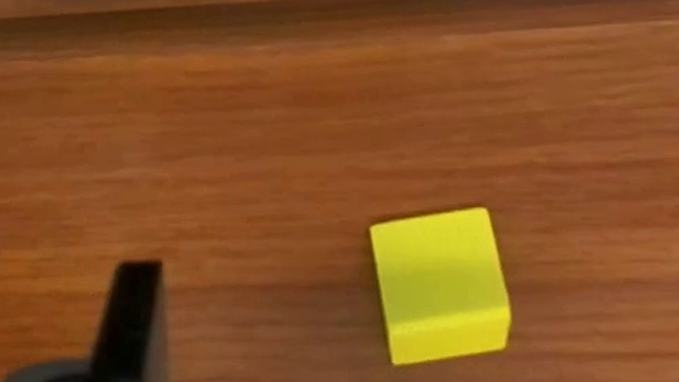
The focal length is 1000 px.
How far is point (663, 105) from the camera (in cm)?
24.1
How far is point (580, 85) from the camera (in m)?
0.241
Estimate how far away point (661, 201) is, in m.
0.247
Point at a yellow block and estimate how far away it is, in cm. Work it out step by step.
Location: (438, 261)
Edge pixels: (430, 215), (454, 357)
Size in the image = sqrt((454 - 430)^2 + (357 - 215)^2) = 144 px
Real size ≈ 3.7 cm
Depth = focal length * real size / size in the image = 1000 * 3.7 / 144 = 25.7 cm
